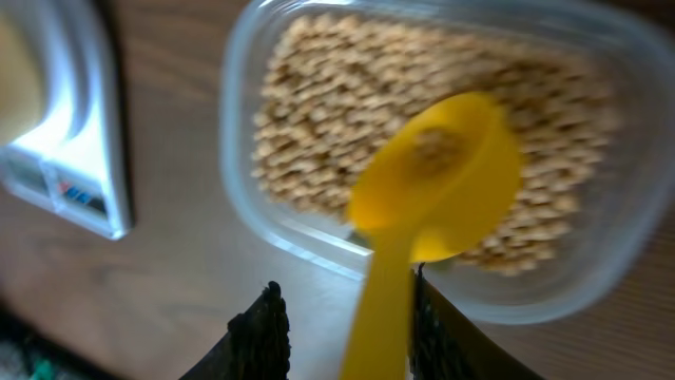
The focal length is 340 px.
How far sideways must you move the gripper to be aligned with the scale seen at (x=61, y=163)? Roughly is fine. 9 in to the left
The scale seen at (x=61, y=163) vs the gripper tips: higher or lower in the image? Higher
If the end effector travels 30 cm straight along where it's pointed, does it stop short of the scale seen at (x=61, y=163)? No
